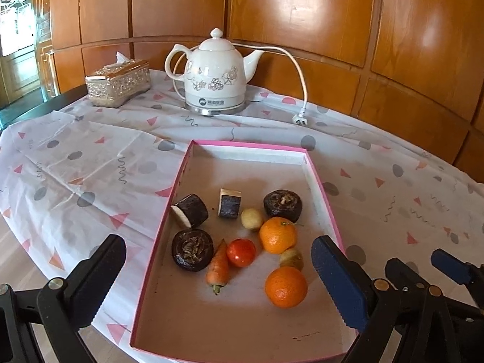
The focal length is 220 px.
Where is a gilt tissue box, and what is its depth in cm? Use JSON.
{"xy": [119, 85], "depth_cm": 52.0}
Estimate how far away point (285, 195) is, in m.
0.25
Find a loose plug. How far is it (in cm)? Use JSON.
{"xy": [301, 120], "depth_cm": 45.2}
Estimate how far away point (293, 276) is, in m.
0.17
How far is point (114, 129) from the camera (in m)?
0.43
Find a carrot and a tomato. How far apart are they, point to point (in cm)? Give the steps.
Carrot: pixel (219, 268), depth ~ 18.9 cm
Tomato: pixel (241, 252), depth ~ 19.9 cm
Gap across the image ~ 2.4 cm
Depth gap = 19.9 - 18.9 = 1.0 cm
Total distance = sqrt(gap across the image**2 + depth gap**2) = sqrt(2.4**2 + 1.0**2) = 2.6 cm
